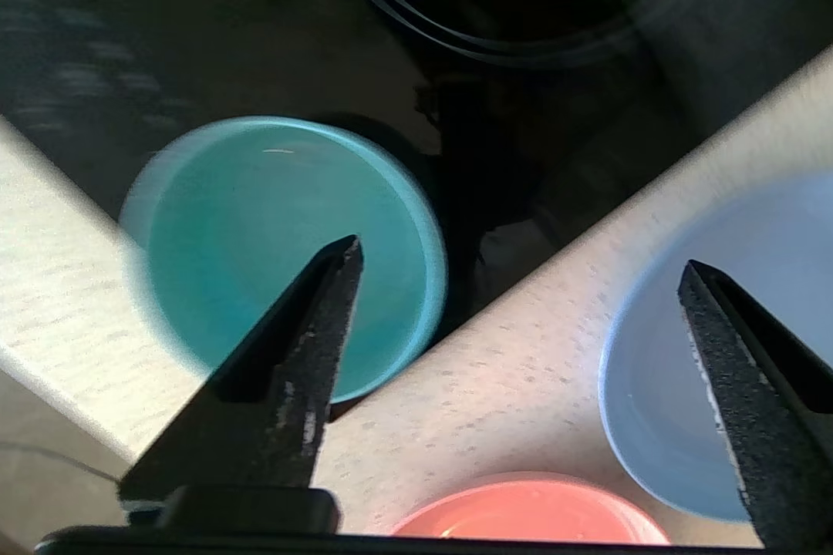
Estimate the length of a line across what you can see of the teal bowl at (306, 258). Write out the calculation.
Physical span ≈ 15.5 cm
Edge pixels: (118, 218), (446, 288)
Span in pixels = √((446 - 118)² + (288 - 218)²) = 335 px
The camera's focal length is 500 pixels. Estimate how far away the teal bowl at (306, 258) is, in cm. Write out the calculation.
Distance = focal length × physical span / span in pixels = 500 × 15.5 / 335 = 23.1 cm
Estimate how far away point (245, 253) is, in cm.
24.0
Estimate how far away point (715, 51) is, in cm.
22.2
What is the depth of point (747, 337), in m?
0.093
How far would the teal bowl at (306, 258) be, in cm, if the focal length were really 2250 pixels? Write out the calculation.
Distance = focal length × physical span / span in pixels = 2250 × 15.5 / 335 = 104.1 cm
